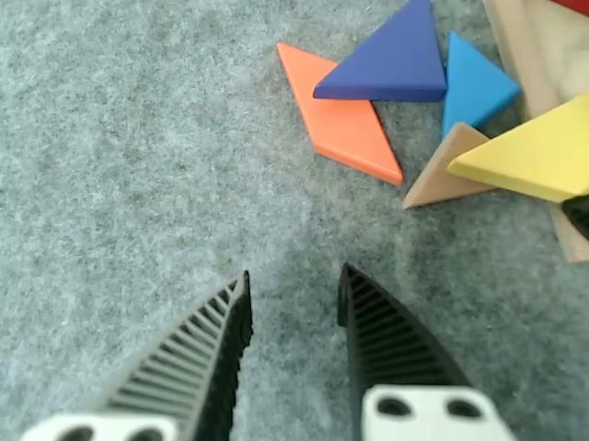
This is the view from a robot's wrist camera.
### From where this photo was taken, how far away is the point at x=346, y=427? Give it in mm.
130

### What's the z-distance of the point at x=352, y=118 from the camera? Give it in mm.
145

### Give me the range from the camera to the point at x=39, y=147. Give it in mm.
161

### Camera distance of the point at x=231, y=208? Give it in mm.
149

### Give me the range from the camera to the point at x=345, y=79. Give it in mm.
143

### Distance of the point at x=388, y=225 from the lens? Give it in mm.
141

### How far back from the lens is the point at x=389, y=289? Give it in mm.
137

